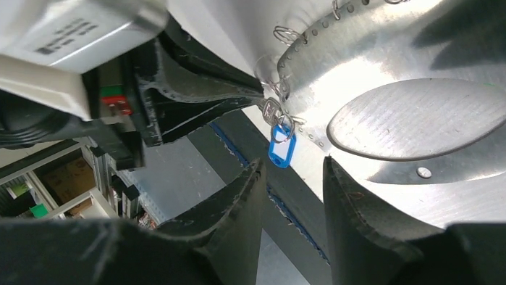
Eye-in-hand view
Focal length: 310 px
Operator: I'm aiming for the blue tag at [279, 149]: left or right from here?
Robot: Left
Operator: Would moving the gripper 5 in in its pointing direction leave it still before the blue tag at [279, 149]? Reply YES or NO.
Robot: NO
